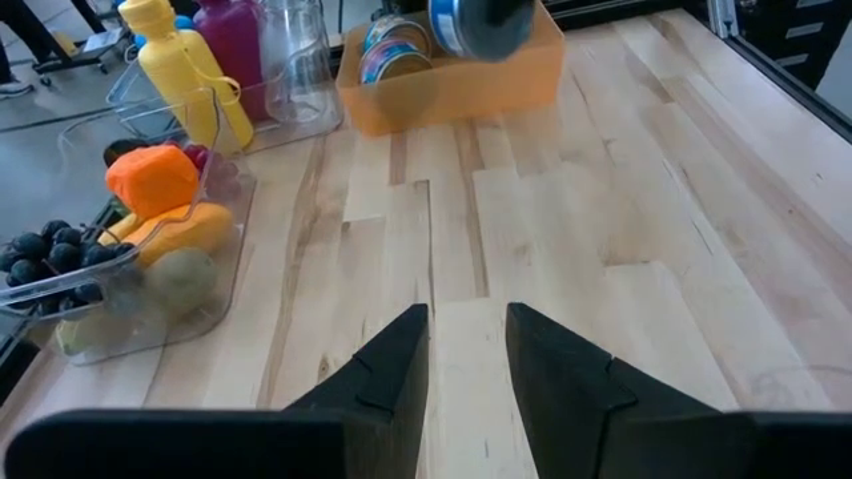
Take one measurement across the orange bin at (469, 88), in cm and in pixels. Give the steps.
Real span ≈ 25.2 cm
Edge pixels: (337, 84), (563, 56)
Apparent span = sqrt((563 - 337)^2 + (84 - 56)^2) = 228 px
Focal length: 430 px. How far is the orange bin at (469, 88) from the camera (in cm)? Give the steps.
Distance from the camera = focal length * real span / apparent span = 430 * 25.2 / 228 = 47.5 cm
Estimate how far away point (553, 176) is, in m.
0.406
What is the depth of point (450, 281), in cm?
34.5
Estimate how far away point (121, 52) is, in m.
3.863
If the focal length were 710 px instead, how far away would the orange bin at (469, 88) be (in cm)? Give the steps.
Distance from the camera = focal length * real span / apparent span = 710 * 25.2 / 228 = 78.5 cm
